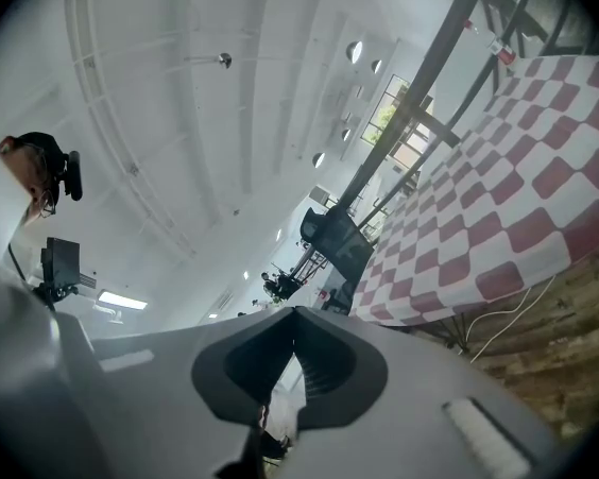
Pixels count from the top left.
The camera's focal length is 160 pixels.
What's the length of the vector from pixel column 216, row 174 to pixel column 446, row 207 in meters? 4.23 metres.
the depth at pixel column 307, row 91 in meters? 3.72 metres.
how far is pixel column 307, row 91 from pixel column 172, row 285 in real life
Give it in meters. 6.78 metres.
What's the as-the-crow-flies distance from pixel column 186, row 292 to pixel column 295, row 189 in meters? 4.97 metres.
State how much farther from the camera pixel column 216, row 174 is than pixel column 446, row 207. Give it in meters. 3.05 metres.
I want the one farther from the camera, pixel column 303, row 86 or pixel column 295, row 189. Pixel column 295, row 189.
